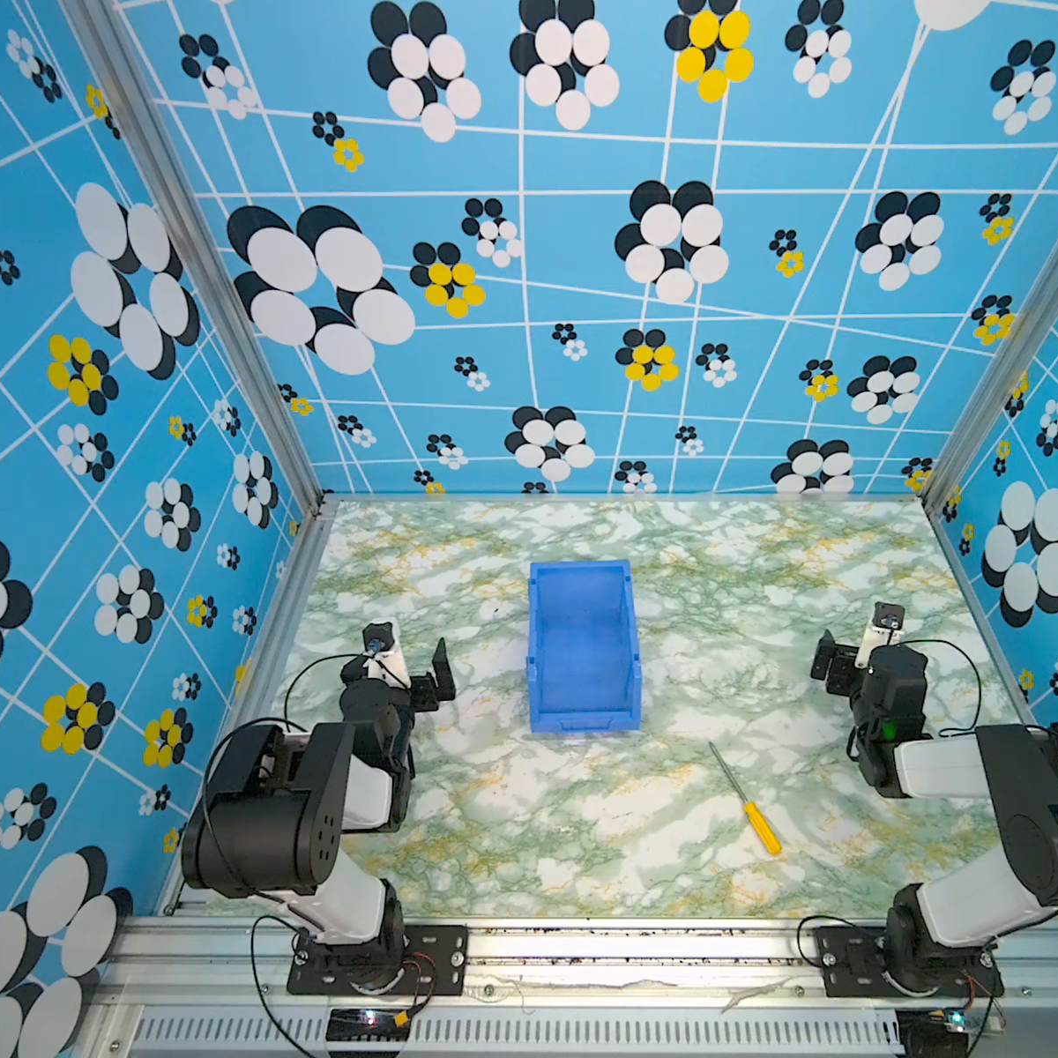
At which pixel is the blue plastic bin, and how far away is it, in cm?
(582, 641), 102.7 cm
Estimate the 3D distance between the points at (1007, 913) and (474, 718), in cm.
65.7
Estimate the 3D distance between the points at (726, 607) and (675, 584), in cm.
9.2
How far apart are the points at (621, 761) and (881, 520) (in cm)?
66.7
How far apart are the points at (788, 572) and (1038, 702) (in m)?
0.41
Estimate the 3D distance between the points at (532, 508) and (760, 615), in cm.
45.6
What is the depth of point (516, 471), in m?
1.22
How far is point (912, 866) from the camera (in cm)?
81.7
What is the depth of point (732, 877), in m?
0.81
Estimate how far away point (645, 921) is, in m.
0.79
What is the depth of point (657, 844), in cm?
83.9
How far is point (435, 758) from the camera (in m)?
0.91
